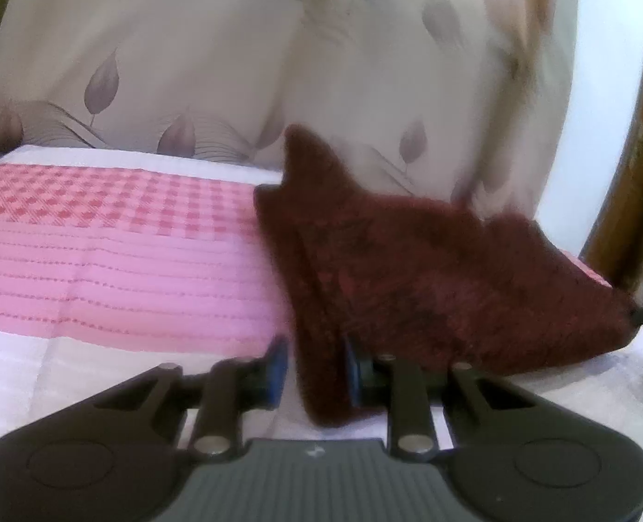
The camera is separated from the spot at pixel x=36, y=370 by 13.7 cm.
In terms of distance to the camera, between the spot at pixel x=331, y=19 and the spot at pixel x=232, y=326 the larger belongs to the spot at pixel x=331, y=19.
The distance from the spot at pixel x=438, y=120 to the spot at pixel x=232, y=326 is 54.2 cm.
